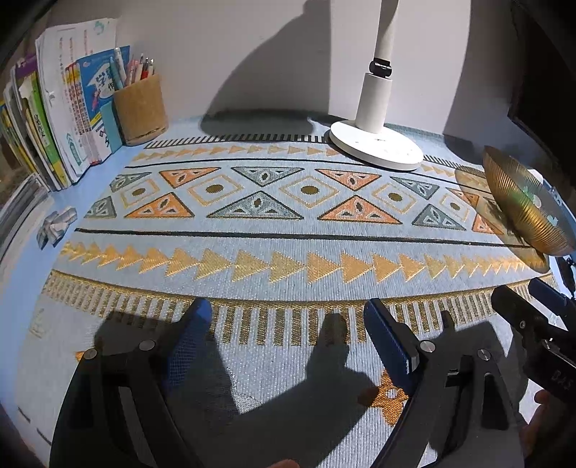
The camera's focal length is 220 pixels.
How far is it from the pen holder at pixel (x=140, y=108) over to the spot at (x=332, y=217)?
Approximately 37.1 cm
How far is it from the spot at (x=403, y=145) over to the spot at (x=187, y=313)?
Approximately 35.9 cm
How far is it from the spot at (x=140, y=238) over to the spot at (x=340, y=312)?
Approximately 17.7 cm
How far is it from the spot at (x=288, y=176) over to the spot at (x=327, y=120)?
Approximately 21.7 cm
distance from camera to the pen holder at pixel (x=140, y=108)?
Approximately 27.3 cm
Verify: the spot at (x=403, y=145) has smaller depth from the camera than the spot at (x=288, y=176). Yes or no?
No
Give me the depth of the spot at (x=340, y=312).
Approximately 13.7 cm
